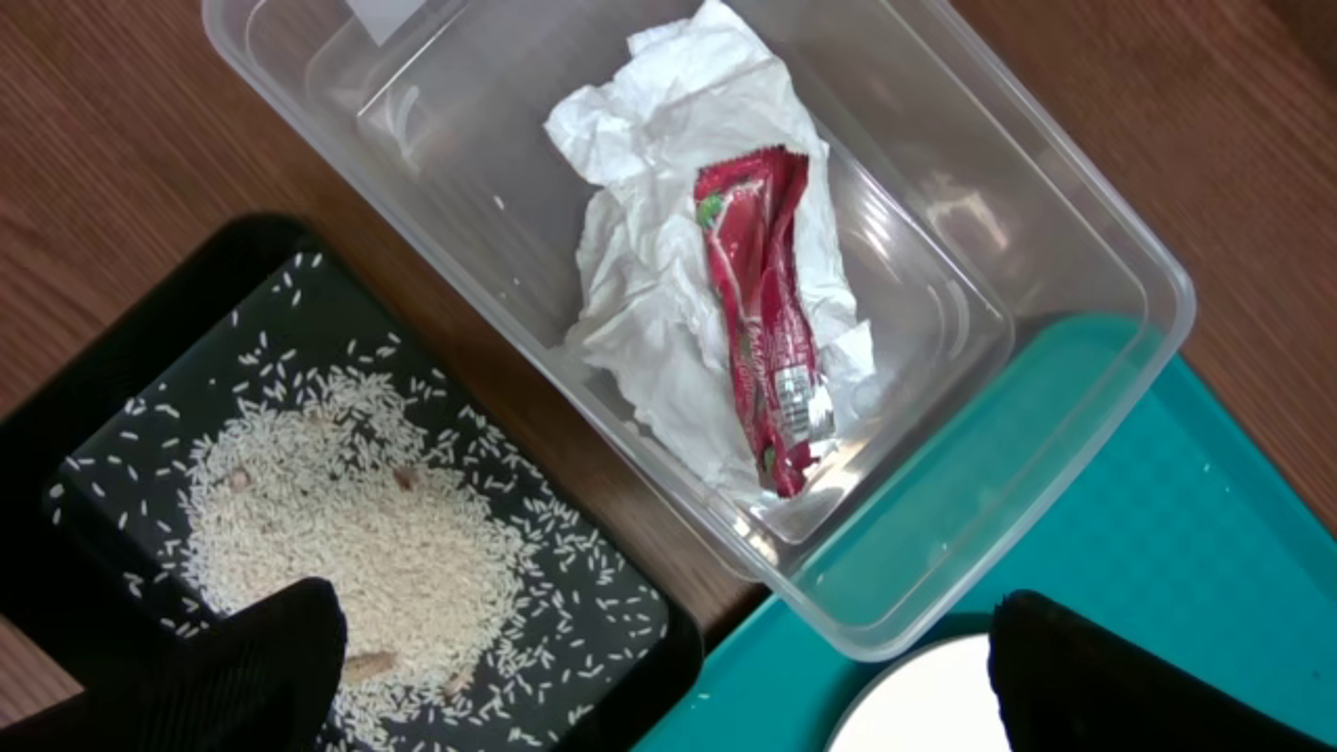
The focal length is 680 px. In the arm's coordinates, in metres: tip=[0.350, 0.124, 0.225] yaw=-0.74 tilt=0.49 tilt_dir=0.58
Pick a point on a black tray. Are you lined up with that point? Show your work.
Black tray: pixel (155, 377)
Going straight down, the gripper lands at: (604, 454)
Error right in the image ≈ -0.199 m
Error up in the image ≈ 0.034 m
Image right, in the arm's axes = (cos(yaw), sin(yaw)) = (cos(-0.74), sin(-0.74)) = (0.738, -0.674)
Image up, in the arm's axes = (-sin(yaw), cos(yaw)) = (0.674, 0.738)
Move = error right × image right + error up × image up = -0.199 × (0.738, -0.674) + 0.034 × (0.674, 0.738) = (-0.124, 0.159) m
Goal = tip + move = (0.350, 0.124) + (-0.124, 0.159) = (0.226, 0.283) m
Distance to move = √((-0.124)² + 0.159²) = 0.202 m
Lined up (within 0.02 m)? 0.202 ≥ 0.02, so no
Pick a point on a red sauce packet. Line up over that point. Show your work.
Red sauce packet: pixel (748, 186)
Going straight down, the gripper lands at: (604, 454)
Error right in the image ≈ 0.054 m
Error up in the image ≈ 0.113 m
Image right, in the arm's axes = (cos(yaw), sin(yaw)) = (cos(-0.74), sin(-0.74)) = (0.738, -0.674)
Image up, in the arm's axes = (-sin(yaw), cos(yaw)) = (0.674, 0.738)
Move = error right × image right + error up × image up = 0.054 × (0.738, -0.674) + 0.113 × (0.674, 0.738) = (0.116, 0.047) m
Goal = tip + move = (0.350, 0.124) + (0.116, 0.047) = (0.466, 0.171) m
Distance to move = √(0.116² + 0.047²) = 0.125 m
Lined up before moving (within 0.02 m)? 0.125 ≥ 0.02, so no
